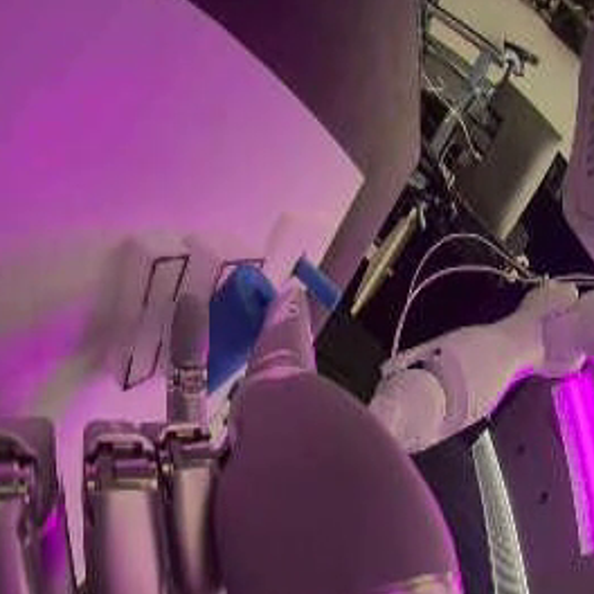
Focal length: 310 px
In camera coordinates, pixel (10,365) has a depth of 6.9 centimeters.
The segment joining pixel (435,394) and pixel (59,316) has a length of 41.3 centimeters.
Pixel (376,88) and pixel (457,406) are 32.4 centimeters apart.
